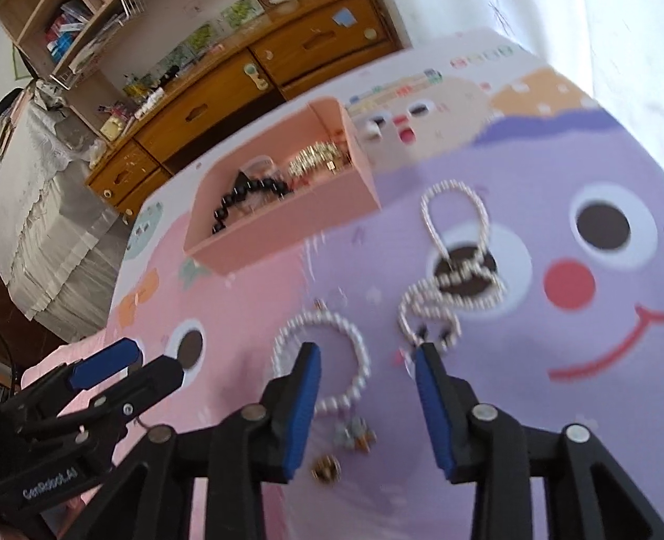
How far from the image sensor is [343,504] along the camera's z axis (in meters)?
0.153

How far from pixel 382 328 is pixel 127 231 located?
141.2 centimetres

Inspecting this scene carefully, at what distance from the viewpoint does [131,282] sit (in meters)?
0.413

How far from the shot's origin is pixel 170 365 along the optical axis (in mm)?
142

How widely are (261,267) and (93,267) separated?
1.427 metres

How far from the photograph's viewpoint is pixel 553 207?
0.174 meters

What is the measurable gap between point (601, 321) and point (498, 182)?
0.123m

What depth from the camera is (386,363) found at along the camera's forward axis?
0.184 m

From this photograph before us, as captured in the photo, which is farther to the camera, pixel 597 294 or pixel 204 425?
pixel 204 425

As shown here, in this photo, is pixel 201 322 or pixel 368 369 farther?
pixel 201 322

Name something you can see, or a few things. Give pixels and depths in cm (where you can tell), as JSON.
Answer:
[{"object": "necklace", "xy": [429, 216]}, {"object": "bed", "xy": [34, 199]}, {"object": "tray", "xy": [282, 232], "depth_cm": 25.6}, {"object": "pearl bracelet", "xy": [324, 319]}]

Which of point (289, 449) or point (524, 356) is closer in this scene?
point (289, 449)

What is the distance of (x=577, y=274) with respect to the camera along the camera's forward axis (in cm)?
14.8

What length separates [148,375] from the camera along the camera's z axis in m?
0.131

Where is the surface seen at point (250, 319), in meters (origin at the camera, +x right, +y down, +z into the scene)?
(-0.068, 0.040, 0.256)

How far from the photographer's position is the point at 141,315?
355mm

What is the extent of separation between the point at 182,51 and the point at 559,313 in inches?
61.44

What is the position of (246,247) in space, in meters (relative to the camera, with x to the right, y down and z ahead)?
(-0.073, -0.019, 0.265)
